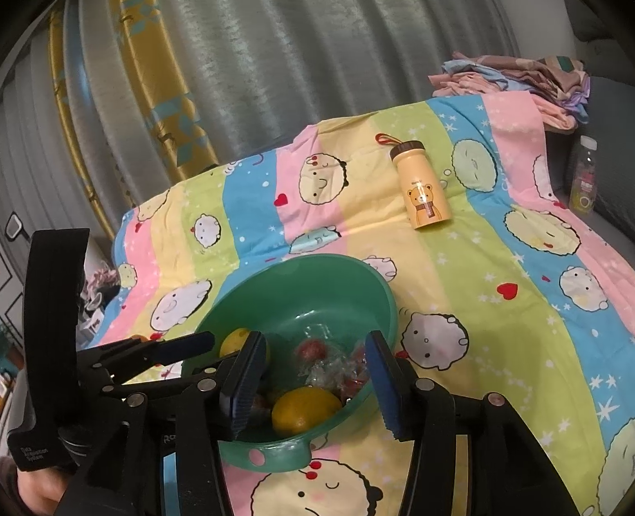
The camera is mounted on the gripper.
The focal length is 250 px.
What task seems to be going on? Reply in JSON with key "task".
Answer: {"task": "picking up or placing fruit in a green basin"}
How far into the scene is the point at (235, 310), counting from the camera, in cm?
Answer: 28.1cm
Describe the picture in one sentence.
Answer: A black two-fingered gripper reaches toward a green basin holding yellow fruit and wrapped red fruit, on a pastel striped cloth with cartoon characters and an orange bottle lying nearby.
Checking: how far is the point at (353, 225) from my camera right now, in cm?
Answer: 47.2cm
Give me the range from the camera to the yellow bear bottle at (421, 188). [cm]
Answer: 35.5cm
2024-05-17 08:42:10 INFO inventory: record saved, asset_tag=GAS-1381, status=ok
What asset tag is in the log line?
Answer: The asset tag is GAS-1381.
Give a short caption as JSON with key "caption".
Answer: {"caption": "Gripper over a green basin of fruit on a colorful cartoon-print cloth"}
